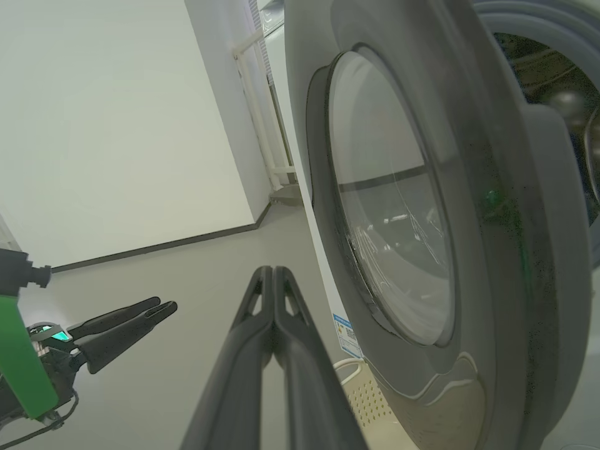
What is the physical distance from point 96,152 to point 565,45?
190.2cm

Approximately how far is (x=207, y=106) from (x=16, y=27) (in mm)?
1085

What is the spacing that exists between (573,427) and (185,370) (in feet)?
2.540

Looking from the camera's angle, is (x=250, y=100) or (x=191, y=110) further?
(x=250, y=100)

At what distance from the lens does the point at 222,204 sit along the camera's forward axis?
1.601m

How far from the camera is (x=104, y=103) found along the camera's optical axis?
58.52 inches

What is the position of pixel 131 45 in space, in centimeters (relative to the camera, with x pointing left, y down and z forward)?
(82.4, -88.7, 138.7)

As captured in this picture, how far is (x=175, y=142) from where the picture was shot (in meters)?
1.490

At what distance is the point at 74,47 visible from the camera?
1405 mm

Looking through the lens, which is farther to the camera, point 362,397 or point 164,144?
point 164,144

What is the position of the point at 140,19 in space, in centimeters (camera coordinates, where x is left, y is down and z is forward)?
(76.4, -99.6, 136.1)

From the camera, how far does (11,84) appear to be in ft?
4.646

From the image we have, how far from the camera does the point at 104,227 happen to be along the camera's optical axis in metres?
1.710

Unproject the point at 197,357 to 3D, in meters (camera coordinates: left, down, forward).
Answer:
(0.289, 0.377, 0.833)

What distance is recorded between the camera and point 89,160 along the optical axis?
1.577 metres

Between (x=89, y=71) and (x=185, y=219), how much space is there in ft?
2.970

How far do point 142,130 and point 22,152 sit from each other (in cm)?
83.3

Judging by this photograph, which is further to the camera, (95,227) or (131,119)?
(95,227)

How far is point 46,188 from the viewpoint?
1664 mm

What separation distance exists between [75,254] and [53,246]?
162 mm

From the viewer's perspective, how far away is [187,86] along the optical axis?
1.373 m
